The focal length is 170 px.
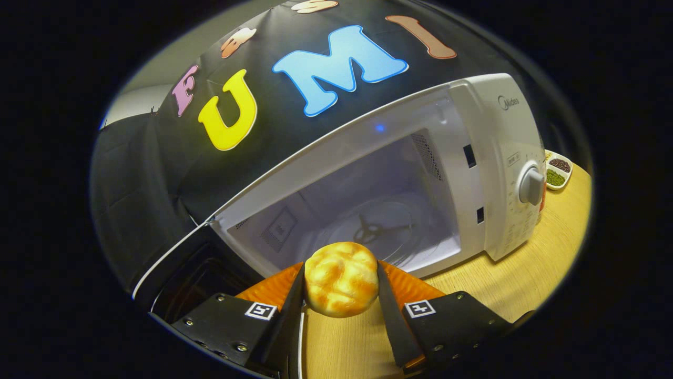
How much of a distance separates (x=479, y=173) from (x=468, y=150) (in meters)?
0.029

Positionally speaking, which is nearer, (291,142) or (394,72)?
(394,72)

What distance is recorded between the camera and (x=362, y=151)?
0.128 m

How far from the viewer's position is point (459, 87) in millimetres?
82

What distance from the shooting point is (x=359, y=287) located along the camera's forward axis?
0.101 m

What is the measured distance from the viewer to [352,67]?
35.8 cm

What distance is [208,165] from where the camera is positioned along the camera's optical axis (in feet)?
1.777

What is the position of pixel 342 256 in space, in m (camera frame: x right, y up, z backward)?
(0.000, -0.052, -0.123)

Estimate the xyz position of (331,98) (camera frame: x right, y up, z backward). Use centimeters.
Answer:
(-2.8, 32.0, -41.9)

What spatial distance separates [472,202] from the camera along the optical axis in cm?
13.6

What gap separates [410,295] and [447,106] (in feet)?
0.505

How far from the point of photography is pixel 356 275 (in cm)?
10.9

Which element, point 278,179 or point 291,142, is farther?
point 291,142

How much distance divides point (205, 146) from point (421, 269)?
0.811 meters

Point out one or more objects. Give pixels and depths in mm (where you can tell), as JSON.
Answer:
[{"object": "microwave door", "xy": [184, 273]}, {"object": "glass turntable", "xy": [389, 231]}, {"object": "round knob", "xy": [532, 185]}, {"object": "bread bun", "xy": [342, 279], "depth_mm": 106}, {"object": "small white dish", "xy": [558, 169]}]

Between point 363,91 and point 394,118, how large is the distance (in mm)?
391

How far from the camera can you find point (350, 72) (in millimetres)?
367
